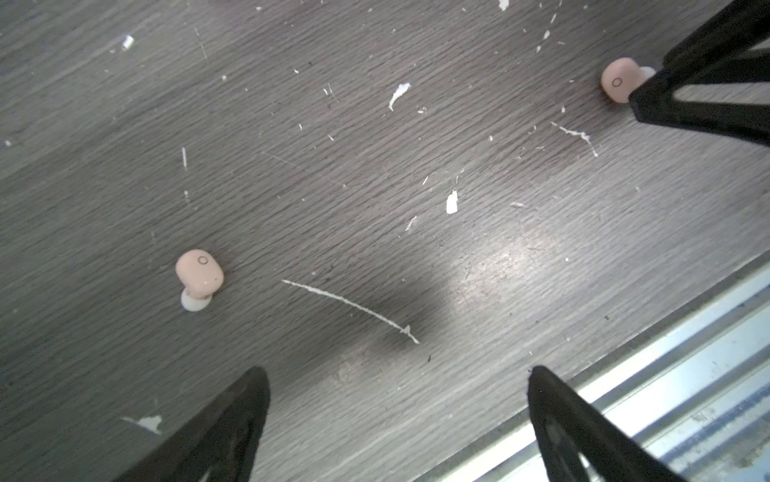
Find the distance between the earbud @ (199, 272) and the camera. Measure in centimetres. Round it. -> ~13 centimetres
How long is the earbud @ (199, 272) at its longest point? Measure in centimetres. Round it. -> ~3 centimetres
